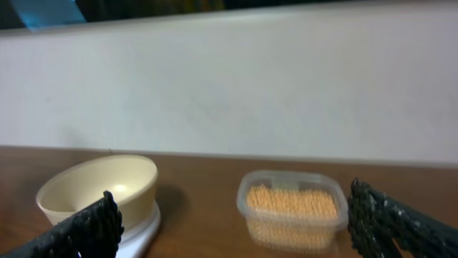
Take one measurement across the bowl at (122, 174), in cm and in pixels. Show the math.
Actual span ≈ 16.7 cm
Edges: (44, 184), (154, 196)
Span in pixels = √((154 − 44)² + (196 − 184)²) = 111 px
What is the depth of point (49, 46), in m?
0.66
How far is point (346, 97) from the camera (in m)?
0.56
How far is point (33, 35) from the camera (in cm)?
66.3
